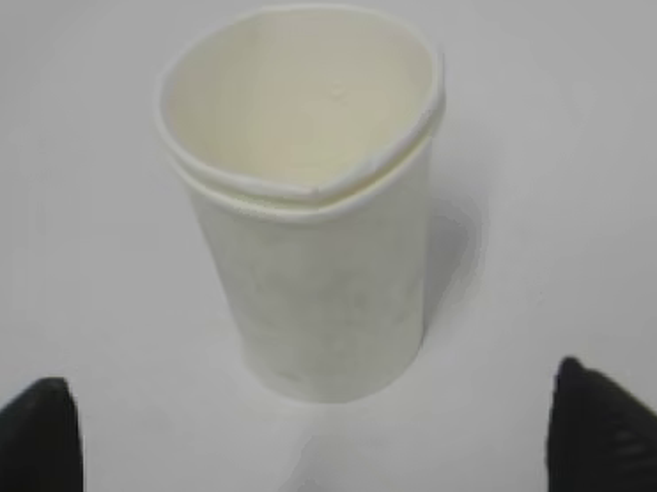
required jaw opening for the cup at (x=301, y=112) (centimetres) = 6
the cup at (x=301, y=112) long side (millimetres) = 104
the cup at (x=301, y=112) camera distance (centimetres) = 24
